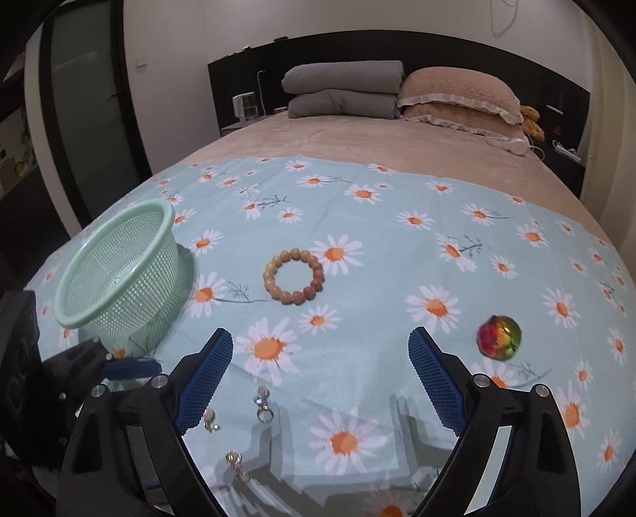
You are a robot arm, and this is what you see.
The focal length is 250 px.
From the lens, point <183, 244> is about 32.0 centimeters away.
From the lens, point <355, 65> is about 91.2 centimeters away.
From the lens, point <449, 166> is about 48.7 centimeters away.
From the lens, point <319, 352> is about 19.4 centimeters away.
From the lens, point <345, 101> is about 102.4 centimeters away.
